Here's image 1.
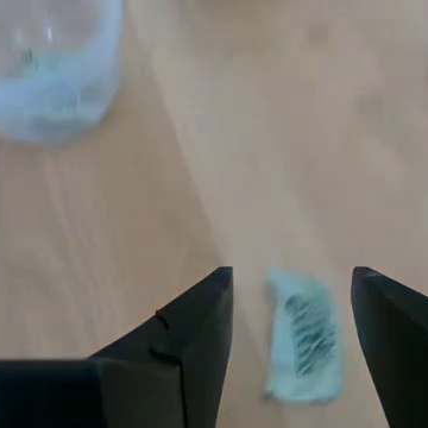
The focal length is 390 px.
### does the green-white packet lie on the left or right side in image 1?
right

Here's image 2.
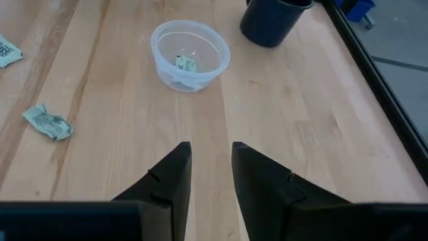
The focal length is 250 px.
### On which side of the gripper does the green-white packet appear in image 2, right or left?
left

